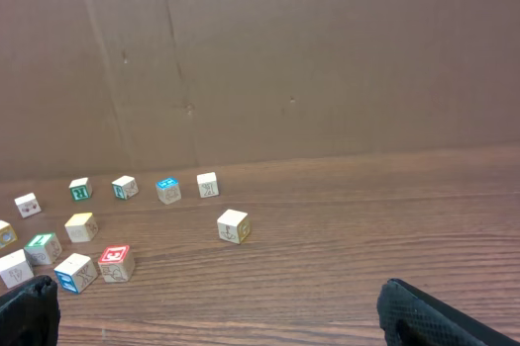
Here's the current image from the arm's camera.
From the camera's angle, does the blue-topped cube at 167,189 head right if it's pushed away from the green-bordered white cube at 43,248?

yes

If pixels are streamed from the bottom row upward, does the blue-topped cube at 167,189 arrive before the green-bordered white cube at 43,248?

no

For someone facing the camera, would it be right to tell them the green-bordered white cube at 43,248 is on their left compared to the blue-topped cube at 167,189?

no

